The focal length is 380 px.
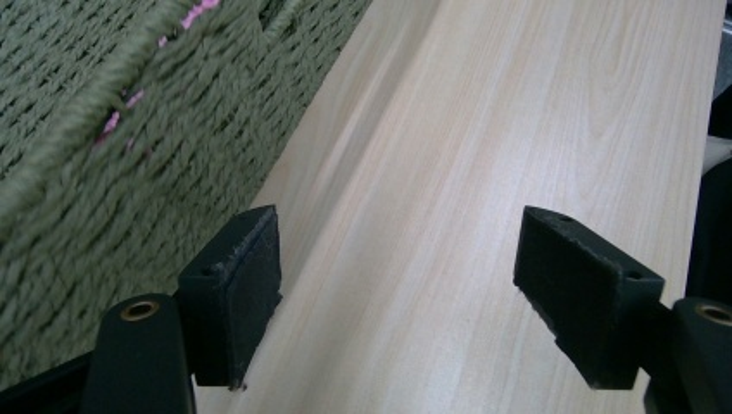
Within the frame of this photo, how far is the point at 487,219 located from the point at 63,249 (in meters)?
0.189

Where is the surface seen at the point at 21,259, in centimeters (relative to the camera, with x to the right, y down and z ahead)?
(-8.1, 1.2, 8.8)

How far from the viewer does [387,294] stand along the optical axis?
0.198 metres

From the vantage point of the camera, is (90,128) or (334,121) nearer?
(90,128)

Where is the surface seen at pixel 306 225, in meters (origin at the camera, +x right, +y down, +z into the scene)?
(-0.033, 0.010, 0.206)

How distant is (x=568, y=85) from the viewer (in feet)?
0.804

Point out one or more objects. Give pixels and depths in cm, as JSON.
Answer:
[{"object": "basket wall", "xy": [106, 164], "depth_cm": 9.9}]

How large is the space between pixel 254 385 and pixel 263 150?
11.5cm

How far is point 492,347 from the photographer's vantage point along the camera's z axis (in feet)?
0.635

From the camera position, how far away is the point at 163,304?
0.219 ft

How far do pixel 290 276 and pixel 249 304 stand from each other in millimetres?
120

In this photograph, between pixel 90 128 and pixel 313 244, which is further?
pixel 313 244

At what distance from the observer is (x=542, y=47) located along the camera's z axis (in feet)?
0.829

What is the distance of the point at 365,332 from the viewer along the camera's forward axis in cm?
19.2

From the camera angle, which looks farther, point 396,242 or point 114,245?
point 396,242

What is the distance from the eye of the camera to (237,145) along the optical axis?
0.161 m

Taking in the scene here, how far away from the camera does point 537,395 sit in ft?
0.617

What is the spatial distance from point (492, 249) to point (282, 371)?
0.128 m
